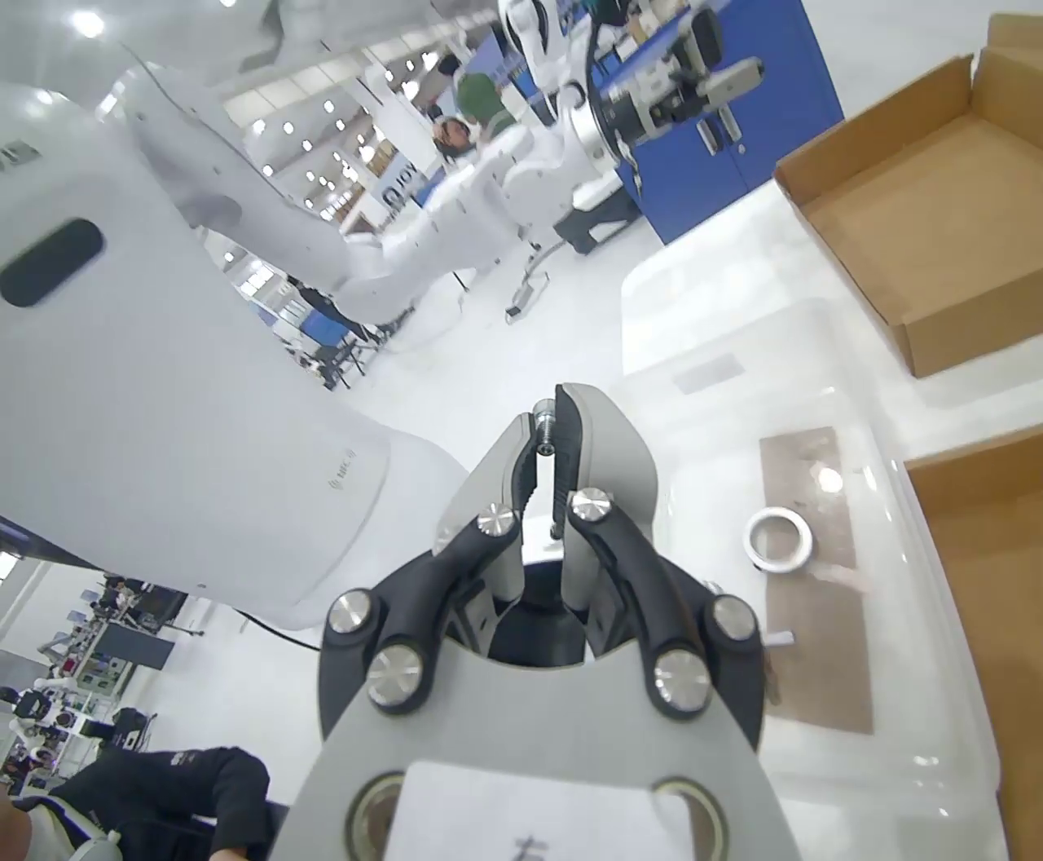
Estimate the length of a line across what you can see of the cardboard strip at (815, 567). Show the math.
True span ≈ 21.6 cm
Endpoints: (812, 430), (820, 726)
Apparent span = √((820 - 812)² + (726 - 430)²) = 296 px
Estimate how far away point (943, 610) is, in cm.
16.8
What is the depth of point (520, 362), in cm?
231.9
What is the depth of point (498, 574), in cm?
8.5
